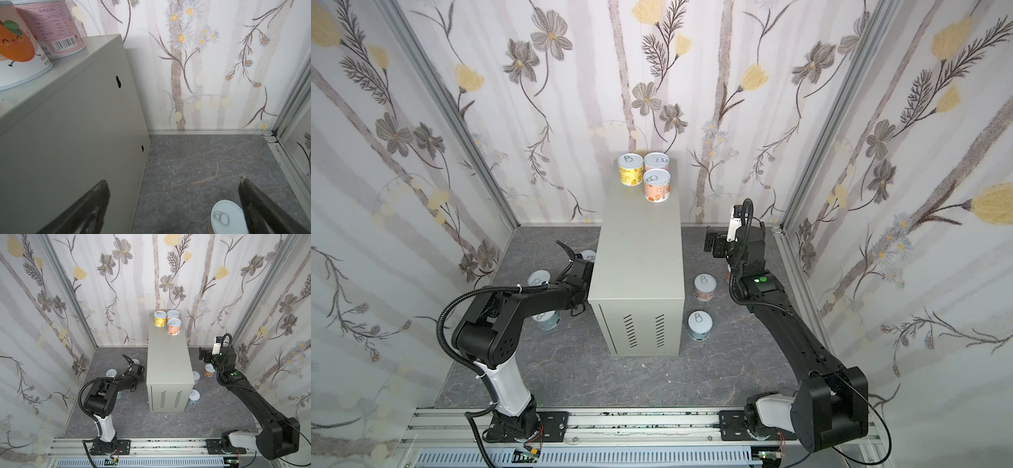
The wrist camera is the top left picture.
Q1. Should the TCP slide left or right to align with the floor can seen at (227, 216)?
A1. Right.

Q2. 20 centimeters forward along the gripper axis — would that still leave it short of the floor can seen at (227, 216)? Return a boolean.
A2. False

